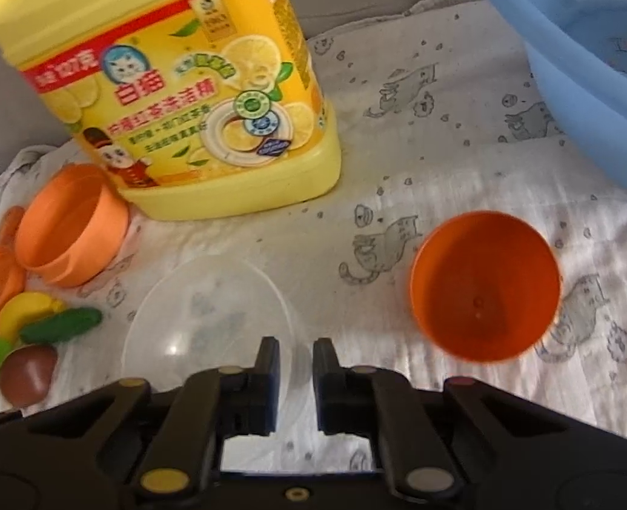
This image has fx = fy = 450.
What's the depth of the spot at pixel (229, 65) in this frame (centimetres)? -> Somewhere near 19 centimetres.
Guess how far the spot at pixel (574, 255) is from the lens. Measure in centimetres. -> Estimated at 20 centimetres.
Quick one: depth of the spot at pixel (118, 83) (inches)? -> I'd say 8 inches.
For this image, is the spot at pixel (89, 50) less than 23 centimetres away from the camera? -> Yes.
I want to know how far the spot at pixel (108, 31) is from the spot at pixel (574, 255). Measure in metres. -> Looks like 0.25 metres.
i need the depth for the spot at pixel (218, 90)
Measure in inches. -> It's roughly 8 inches from the lens.
